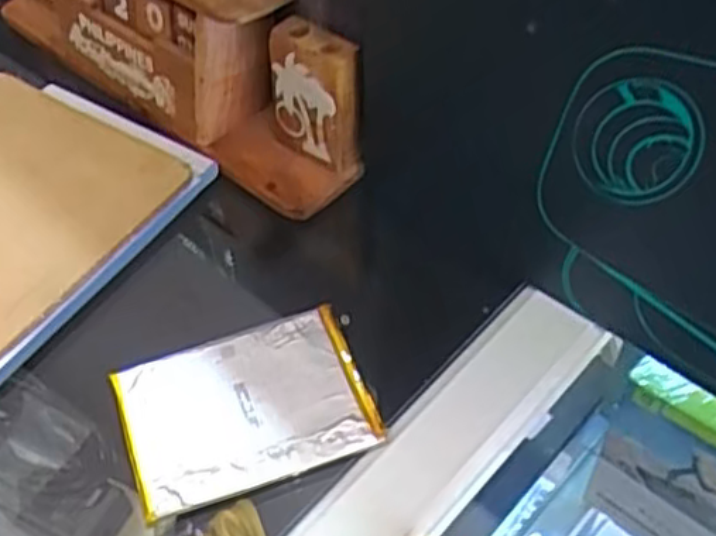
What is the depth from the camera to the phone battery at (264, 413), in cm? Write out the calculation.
Opposite edges: (127, 452), (361, 375)
True span across the view: about 8.9 cm
Apparent span = sqrt((361 - 127)^2 + (452 - 375)^2) = 246 px
Focal length: about 890 px
Depth = focal length * true span / apparent span = 890 * 8.9 / 246 = 32.2 cm
